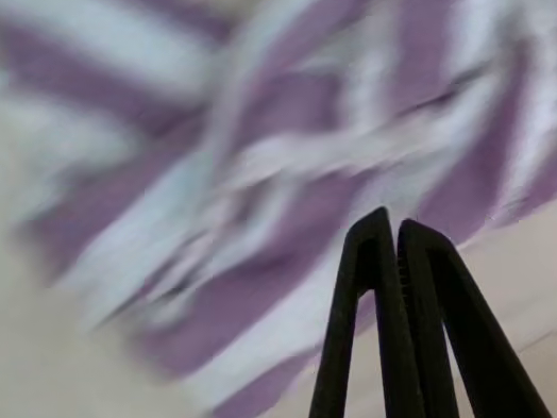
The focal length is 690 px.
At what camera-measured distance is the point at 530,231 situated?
12.27 inches

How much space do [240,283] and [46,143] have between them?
0.100m

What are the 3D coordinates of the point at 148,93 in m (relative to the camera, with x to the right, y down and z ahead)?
(-0.051, -0.046, 0.289)

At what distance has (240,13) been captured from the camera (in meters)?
0.291

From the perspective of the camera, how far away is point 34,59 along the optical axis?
28.4 cm

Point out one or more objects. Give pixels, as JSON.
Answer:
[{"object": "towel", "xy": [349, 126]}]

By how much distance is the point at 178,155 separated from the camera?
267 mm

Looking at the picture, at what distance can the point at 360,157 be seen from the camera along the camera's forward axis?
0.258 meters

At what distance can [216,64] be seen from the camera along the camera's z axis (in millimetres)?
291

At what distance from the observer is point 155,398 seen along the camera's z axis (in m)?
0.301

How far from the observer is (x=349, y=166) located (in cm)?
25.8

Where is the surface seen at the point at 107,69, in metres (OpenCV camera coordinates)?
(-0.067, -0.055, 0.287)

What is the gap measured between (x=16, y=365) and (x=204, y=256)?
101 mm
